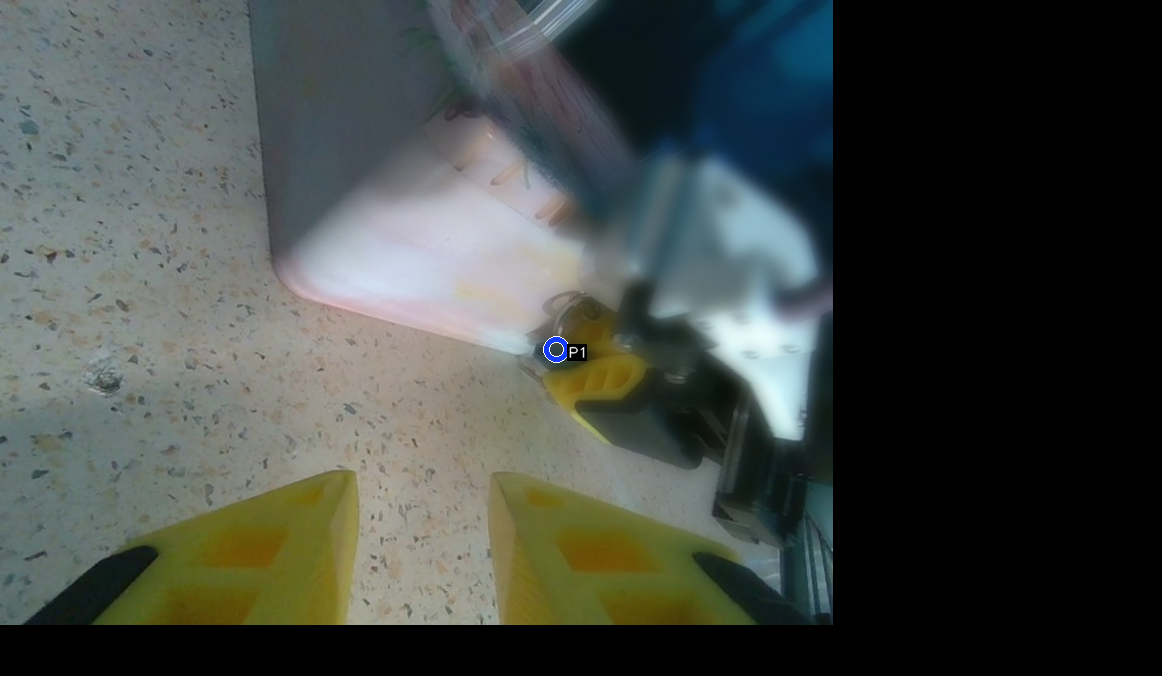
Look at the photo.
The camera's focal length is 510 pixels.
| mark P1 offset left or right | Right: 2.3 inches |
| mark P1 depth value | 8.8 inches |
